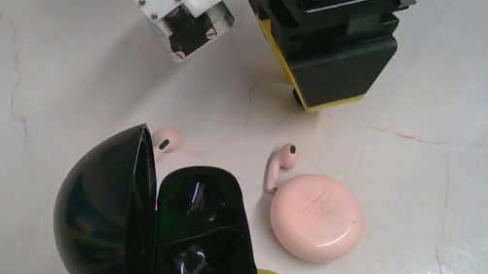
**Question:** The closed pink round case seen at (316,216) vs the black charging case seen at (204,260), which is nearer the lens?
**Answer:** the black charging case

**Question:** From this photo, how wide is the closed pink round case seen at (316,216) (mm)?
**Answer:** 48 millimeters

